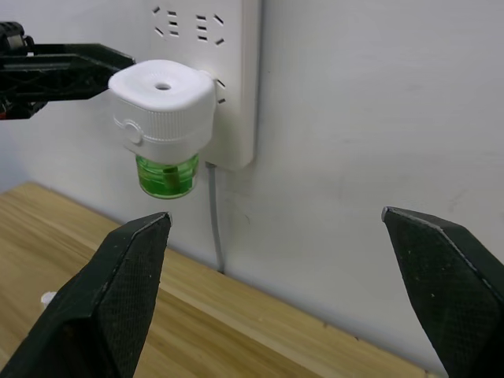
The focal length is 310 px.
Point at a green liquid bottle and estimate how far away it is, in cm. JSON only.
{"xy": [163, 181], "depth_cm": 18.4}
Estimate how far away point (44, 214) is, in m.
0.491
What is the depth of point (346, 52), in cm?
19.1
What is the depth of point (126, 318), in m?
0.068
